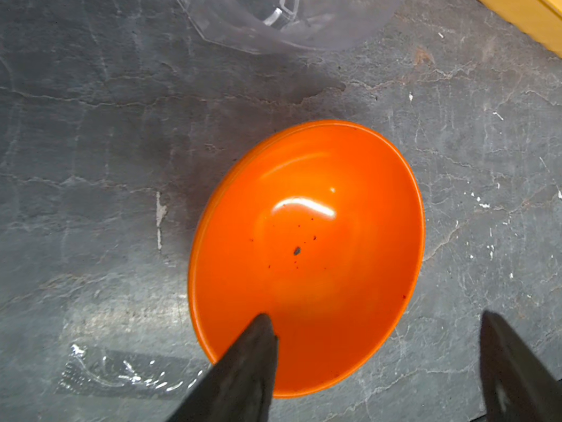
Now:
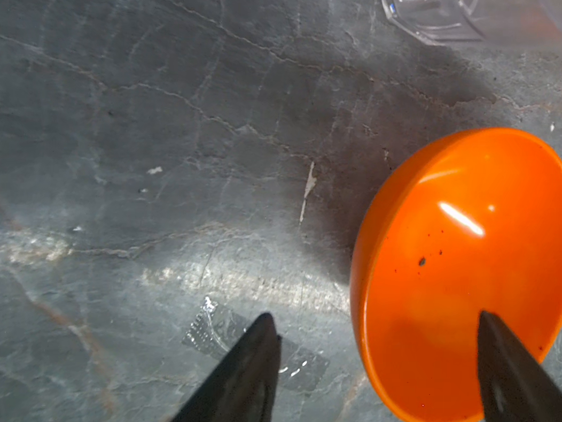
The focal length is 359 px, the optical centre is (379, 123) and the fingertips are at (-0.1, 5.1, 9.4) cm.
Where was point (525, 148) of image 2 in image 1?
[341, 133]
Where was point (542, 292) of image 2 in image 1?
[397, 248]
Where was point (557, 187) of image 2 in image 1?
[384, 157]
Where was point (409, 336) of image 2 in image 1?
[288, 320]
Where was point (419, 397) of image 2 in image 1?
[294, 373]
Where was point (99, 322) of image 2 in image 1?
out of view
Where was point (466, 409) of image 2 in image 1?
[338, 368]
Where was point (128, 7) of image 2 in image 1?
out of view
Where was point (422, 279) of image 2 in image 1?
[299, 266]
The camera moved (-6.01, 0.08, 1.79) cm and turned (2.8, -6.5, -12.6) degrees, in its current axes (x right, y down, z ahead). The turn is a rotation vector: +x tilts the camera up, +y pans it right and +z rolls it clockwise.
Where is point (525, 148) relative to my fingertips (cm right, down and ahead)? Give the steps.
In image 1: (341, 133)
Lens distortion: small
Without the rotation = (341, 133) rotated by (-2.8, 6.5, 12.6) degrees = (378, 146)
Disparity in x = 378 − 525 = -147 px
Pixels from centre = 378 − 379 = -1 px
Depth = (focal length × move right − pixels from centre × move ahead) ÷ disparity = (359 × (-6.01) − (-1) × 1.79) ÷ (-147) = (-2157.59 − (-1.79)) ÷ (-147) = -2155.8 ÷ (-147) = 14.7 cm
Right of the camera = (x − centre x) × depth ÷ focal length = (525 − 379) × 14.7 ÷ 359 = 6.0 cm
Down from the camera = (y − centre y) × depth ÷ focal length = (148 − 123) × 14.7 ÷ 359 = 1.0 cm
From the fingertips = (right, down, depth) − fingertips = (6.0, 1.0, 14.7) − (-0.1, 5.1, 9.4) = (6.1, -4.1, 5.3) cm
If I closed now, would that point be between the fingertips? no
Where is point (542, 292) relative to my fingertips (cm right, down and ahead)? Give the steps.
In image 1: (397, 248)
Lens distortion: small
Without the rotation = (397, 248) rotated by (-2.8, 6.5, 12.6) degrees = (408, 274)
Disparity in x = 408 − 542 = -134 px
Pixels from centre = 408 − 379 = 29 px
Depth = (focal length × move right − pixels from centre × move ahead) ÷ disparity = (359 × (-6.01) − 29 × 1.79) ÷ (-134) = (-2157.59 − 51.91) ÷ (-134) = -2209.5 ÷ (-134) = 16.5 cm
Right of the camera ≈ 7.5 cm
Down from the camera ≈ 7.3 cm
From the fingertips = (right, down, depth) − fingertips = (7.5, 7.3, 16.5) − (-0.1, 5.1, 9.4) = (7.6, 2.2, 7.1) cm
If I closed now, would that point be between the fingertips? no
